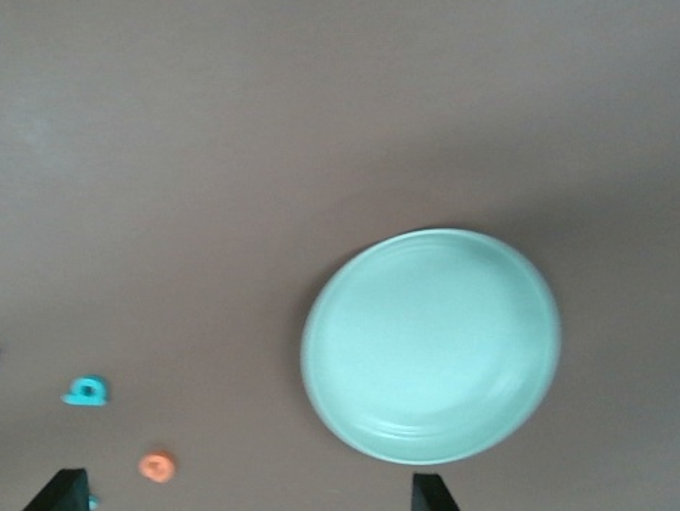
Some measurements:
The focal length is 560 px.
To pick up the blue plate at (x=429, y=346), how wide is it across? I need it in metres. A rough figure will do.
0.20 m
